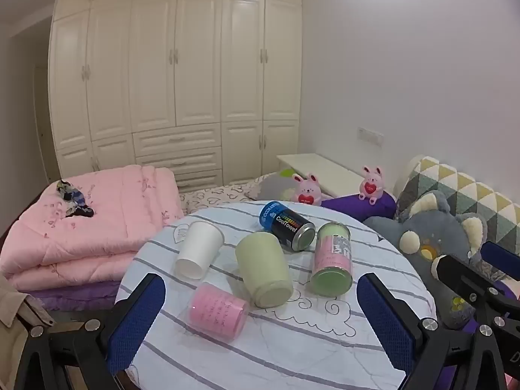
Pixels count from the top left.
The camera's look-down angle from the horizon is 25°.
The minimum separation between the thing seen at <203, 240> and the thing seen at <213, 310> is 6.6cm.
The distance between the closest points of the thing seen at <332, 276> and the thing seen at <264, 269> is 3.7cm.
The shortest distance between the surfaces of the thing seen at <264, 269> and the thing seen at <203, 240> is 4.2cm.
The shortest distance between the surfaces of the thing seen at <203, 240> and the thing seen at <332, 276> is 15.9cm.
